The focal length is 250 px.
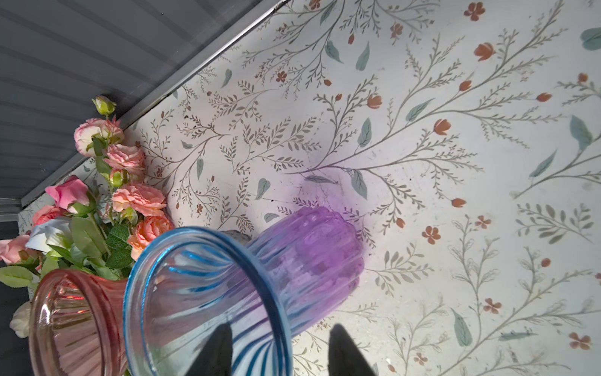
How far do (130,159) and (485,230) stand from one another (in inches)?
19.36

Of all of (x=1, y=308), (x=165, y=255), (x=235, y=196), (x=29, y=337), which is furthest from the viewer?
(x=1, y=308)

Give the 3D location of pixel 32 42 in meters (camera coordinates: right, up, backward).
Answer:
(-0.347, 0.177, -0.303)

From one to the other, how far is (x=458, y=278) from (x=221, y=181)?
12.39 inches

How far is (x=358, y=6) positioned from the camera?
0.312 m

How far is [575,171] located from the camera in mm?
242

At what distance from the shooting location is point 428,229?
0.279 metres

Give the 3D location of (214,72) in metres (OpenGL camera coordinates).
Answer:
(-0.135, 0.166, -0.385)

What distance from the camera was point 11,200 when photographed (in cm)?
62.8

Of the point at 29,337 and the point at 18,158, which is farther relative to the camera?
the point at 18,158

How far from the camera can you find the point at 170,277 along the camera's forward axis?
134 mm

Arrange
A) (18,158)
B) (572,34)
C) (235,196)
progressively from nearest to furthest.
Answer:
1. (572,34)
2. (235,196)
3. (18,158)

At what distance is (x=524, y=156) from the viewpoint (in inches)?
10.01

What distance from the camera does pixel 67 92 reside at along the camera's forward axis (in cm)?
39.6

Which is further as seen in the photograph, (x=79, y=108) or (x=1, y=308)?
(x=1, y=308)

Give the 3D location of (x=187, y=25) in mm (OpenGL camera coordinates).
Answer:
(-170, 227, -371)

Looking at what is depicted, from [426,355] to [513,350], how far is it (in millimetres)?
75

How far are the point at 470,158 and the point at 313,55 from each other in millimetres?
211

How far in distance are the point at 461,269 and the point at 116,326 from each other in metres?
0.303

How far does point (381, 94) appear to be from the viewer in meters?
0.300

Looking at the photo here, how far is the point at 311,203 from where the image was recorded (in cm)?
32.5

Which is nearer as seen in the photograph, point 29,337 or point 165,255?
point 165,255

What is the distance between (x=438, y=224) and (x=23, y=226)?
919 millimetres
